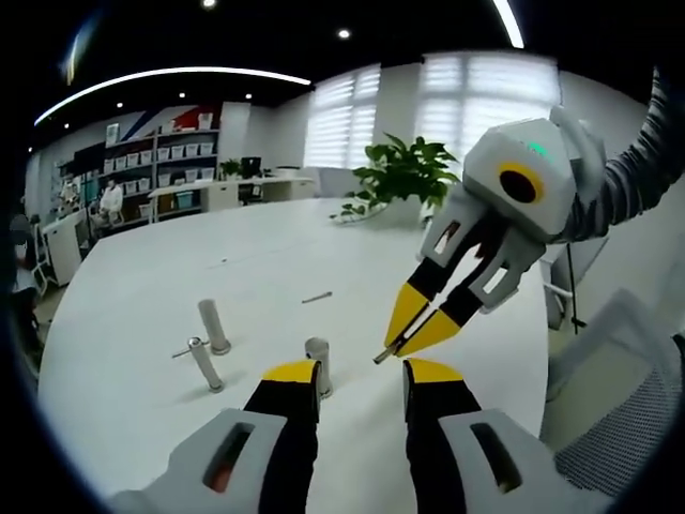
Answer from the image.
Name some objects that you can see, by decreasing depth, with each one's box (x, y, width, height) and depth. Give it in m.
1. white storage bin: [200, 167, 15, 13]; 3.701 m
2. white storage bin: [200, 142, 14, 14]; 3.530 m
3. white storage bin: [185, 169, 14, 14]; 3.453 m
4. white storage bin: [185, 143, 14, 13]; 3.275 m
5. white window blind: [304, 65, 76, 103]; 3.214 m
6. white desk: [148, 177, 167, 46]; 2.217 m
7. green potted plant: [330, 134, 127, 89]; 0.777 m
8. metal cylinder: [198, 299, 33, 55]; 0.209 m
9. metal cylinder: [305, 337, 28, 61]; 0.180 m
10. metal cylinder: [187, 337, 37, 55]; 0.148 m

